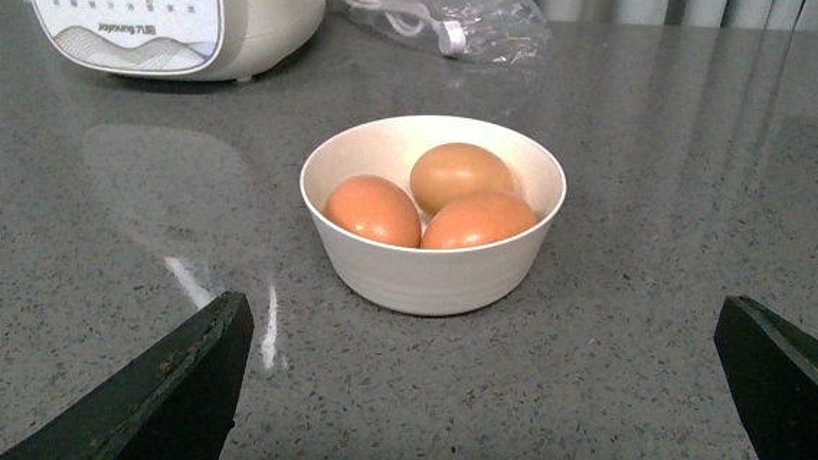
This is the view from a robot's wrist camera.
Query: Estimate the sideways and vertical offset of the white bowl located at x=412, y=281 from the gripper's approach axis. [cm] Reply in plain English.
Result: To center the white bowl located at x=412, y=281 on the tool axis, the gripper moves 1.4 centimetres to the left and 7.6 centimetres down.
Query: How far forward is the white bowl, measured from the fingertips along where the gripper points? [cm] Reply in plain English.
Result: In the pointing direction, the distance still to close between the jaws and the white bowl is 9.9 centimetres.
